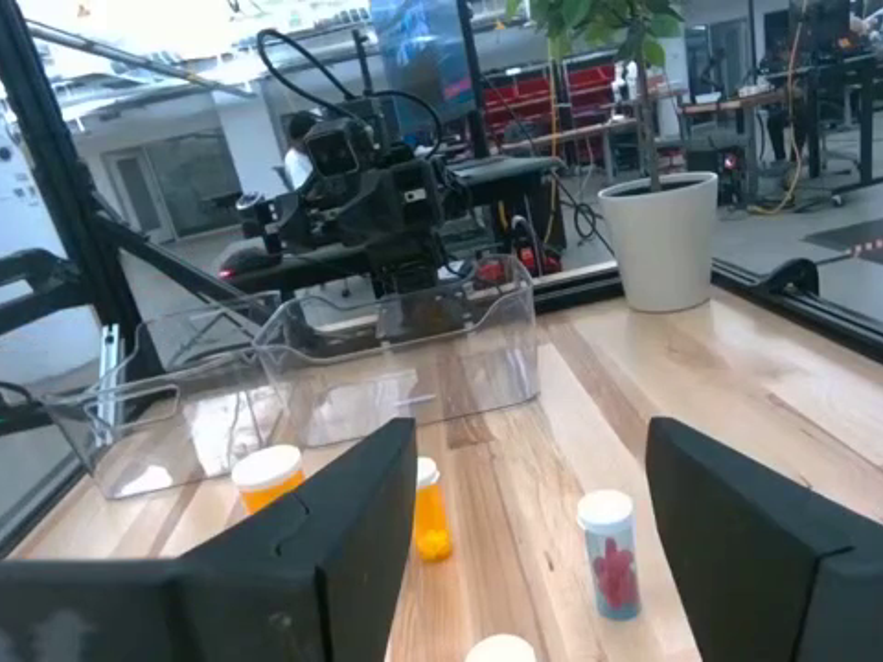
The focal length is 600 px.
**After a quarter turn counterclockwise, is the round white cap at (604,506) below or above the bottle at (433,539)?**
above

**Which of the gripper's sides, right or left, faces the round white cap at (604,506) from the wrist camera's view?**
right

